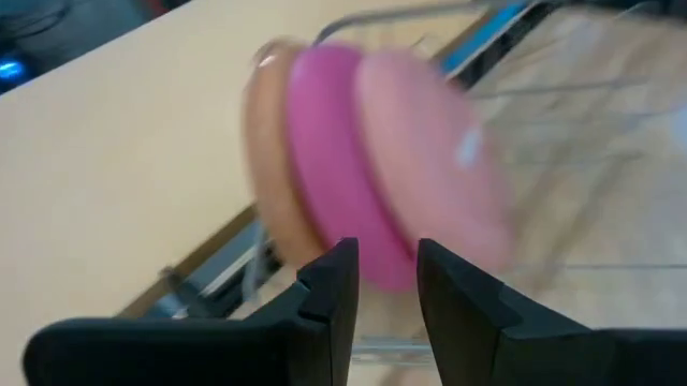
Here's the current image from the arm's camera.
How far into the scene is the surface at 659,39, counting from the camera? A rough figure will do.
It's 19 in away.

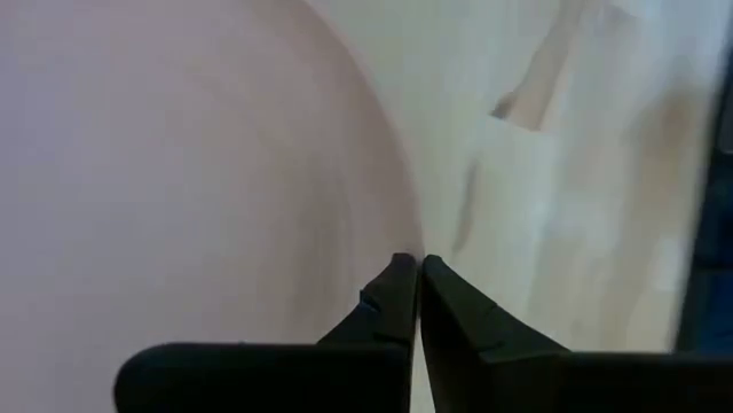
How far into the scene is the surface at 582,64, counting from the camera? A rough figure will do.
It's 7 in away.

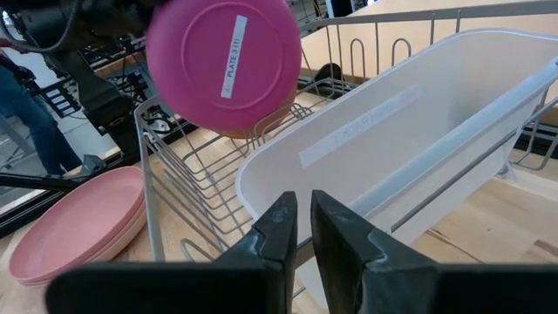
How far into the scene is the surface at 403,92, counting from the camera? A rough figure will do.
It's 7 in away.

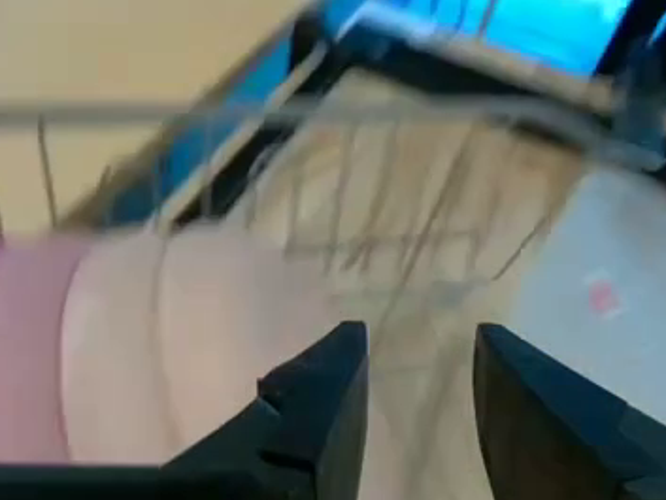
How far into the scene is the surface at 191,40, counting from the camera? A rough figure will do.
It's 24 in away.

